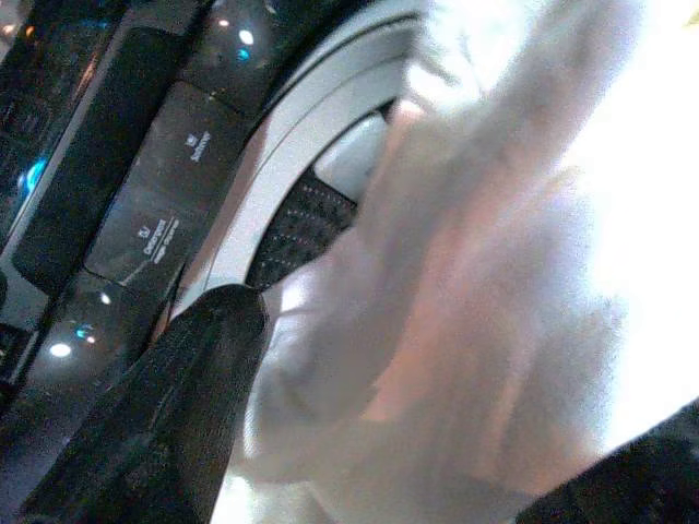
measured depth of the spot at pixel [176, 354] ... 7.0 cm
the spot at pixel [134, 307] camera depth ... 33.4 cm
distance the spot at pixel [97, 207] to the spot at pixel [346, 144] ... 23.7 cm
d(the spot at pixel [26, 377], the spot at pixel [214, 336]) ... 29.7 cm
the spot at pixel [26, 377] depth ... 29.2 cm
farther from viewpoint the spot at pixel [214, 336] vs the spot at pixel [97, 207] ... the spot at pixel [97, 207]
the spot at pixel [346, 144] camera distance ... 44.5 cm
